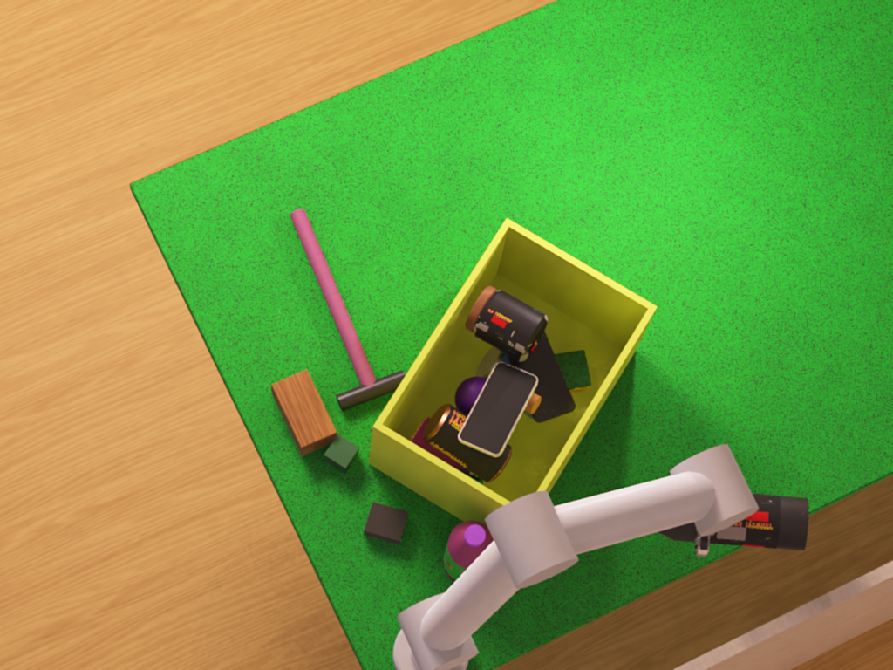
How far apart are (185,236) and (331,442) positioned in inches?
16.03

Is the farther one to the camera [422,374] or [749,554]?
[749,554]

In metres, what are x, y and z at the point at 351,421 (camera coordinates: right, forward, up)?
(-0.146, 3.532, -0.134)

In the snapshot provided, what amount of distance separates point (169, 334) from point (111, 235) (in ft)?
0.787

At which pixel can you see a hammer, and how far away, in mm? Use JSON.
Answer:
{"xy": [343, 324], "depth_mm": 3552}

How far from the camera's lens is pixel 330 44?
4.714 meters

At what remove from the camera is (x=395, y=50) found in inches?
185.82

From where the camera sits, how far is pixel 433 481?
11.102 feet

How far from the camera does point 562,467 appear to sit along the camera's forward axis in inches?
135.86

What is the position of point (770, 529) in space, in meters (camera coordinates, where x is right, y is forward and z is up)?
(0.460, 3.245, -0.277)

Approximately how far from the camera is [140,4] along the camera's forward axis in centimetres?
471.4

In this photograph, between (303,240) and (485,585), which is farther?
(303,240)

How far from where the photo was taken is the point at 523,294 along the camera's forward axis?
360.8 centimetres

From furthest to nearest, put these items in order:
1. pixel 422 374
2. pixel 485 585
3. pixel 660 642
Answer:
pixel 660 642 > pixel 422 374 > pixel 485 585

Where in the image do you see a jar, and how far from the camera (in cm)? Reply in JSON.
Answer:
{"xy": [507, 323], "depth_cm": 336.7}

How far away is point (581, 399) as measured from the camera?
11.688 feet

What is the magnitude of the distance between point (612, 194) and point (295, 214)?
511 mm

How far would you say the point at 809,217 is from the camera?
368.1 cm

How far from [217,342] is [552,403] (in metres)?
0.539
